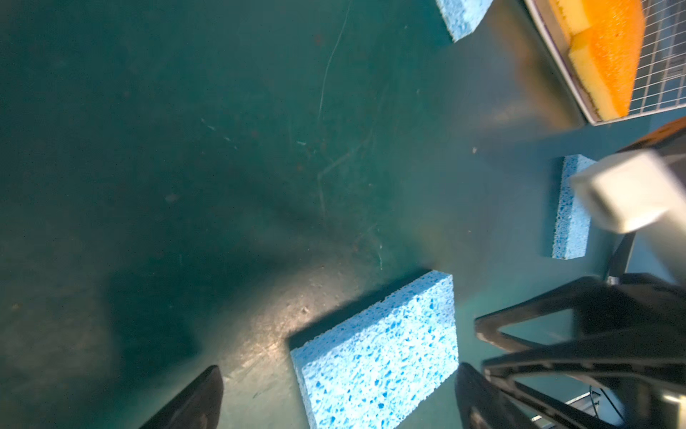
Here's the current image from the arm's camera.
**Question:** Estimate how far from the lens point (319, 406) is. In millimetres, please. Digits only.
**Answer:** 123

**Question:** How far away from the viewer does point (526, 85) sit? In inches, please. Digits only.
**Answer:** 8.9

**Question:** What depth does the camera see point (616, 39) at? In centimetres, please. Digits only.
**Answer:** 22.2

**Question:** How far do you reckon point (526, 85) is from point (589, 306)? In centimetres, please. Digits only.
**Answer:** 18.7

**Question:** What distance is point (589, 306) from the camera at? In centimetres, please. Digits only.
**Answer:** 15.7

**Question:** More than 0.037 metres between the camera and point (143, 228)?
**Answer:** Yes

